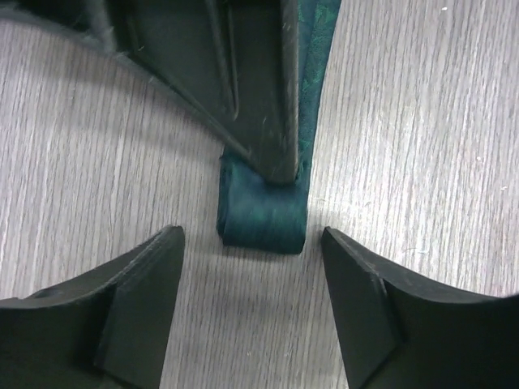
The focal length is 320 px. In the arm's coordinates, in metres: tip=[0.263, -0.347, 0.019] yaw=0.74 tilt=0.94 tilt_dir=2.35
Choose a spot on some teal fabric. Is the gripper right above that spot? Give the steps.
Teal fabric: pixel (262, 216)
Going straight down, the gripper lands at: (253, 235)
Error right in the picture ≈ 0.005 m
Error up in the picture ≈ 0.008 m
Picture right, in the arm's axes = (cos(yaw), sin(yaw)) = (cos(0.74), sin(0.74)) = (0.738, 0.674)
Picture up, in the arm's axes = (-sin(yaw), cos(yaw)) = (-0.674, 0.738)
Move = error right · picture right + error up · picture up = 0.005 · (0.738, 0.674) + 0.008 · (-0.674, 0.738) = (-0.002, 0.009) m
Goal = tip + move = (0.263, -0.347) + (-0.002, 0.009) = (0.261, -0.338) m
Distance to move = √((-0.002)² + 0.009²) = 0.009 m
Lined up (within 0.02 m)? 0.009 < 0.02, so yes
